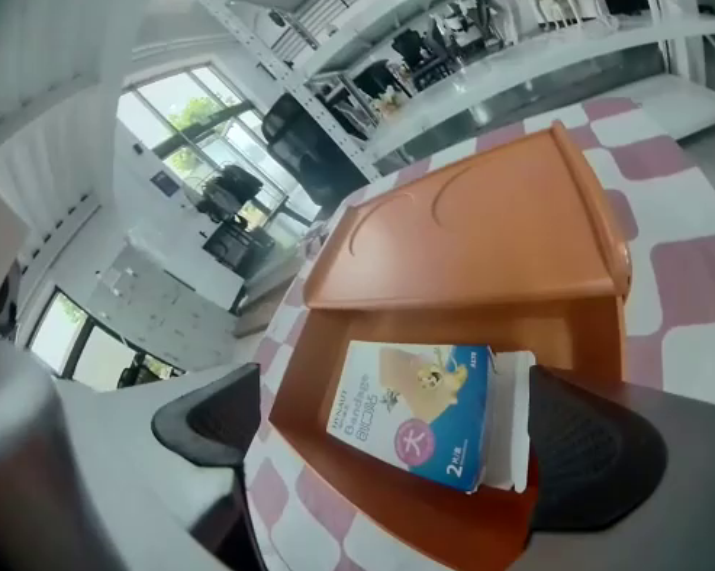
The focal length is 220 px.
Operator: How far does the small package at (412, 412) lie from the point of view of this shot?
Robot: Looks like 14.0 cm.
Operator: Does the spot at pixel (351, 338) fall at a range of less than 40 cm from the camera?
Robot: yes
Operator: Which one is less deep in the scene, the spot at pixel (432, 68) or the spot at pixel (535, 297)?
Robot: the spot at pixel (535, 297)
